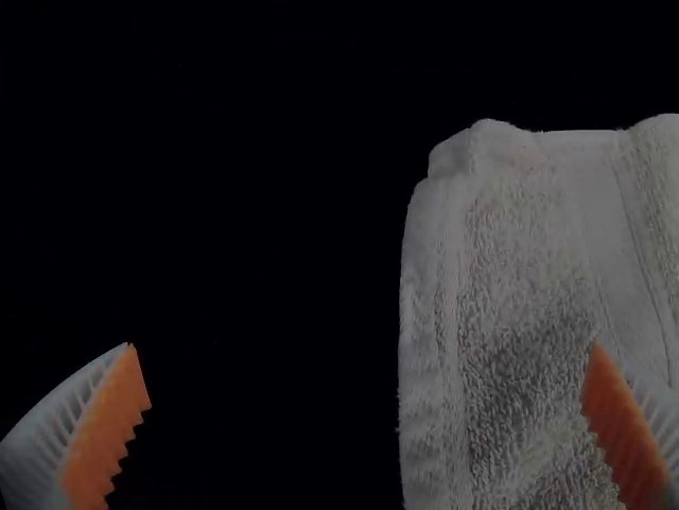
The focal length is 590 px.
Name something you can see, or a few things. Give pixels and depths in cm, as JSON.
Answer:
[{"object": "towel", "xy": [519, 318], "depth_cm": 16.8}]

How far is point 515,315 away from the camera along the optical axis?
0.552 feet

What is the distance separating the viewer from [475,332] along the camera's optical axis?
0.165 m

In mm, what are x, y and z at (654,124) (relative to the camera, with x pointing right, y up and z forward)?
(105, 52, 187)

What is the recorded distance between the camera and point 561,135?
0.644 ft

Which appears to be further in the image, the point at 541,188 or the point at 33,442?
the point at 541,188

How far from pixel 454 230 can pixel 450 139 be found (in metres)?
0.033

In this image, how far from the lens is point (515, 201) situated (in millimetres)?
183

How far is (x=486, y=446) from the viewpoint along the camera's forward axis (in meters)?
0.152

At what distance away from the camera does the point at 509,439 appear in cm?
15.3

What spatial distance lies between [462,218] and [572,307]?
0.145 feet

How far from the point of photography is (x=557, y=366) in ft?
0.533

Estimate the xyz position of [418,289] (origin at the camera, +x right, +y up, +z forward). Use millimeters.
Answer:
(14, -7, 168)

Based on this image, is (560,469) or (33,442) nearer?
(33,442)

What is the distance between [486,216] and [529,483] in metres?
0.083

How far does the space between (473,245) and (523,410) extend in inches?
2.04

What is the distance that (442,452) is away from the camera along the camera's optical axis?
0.151 m

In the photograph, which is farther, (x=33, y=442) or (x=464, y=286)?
(x=464, y=286)
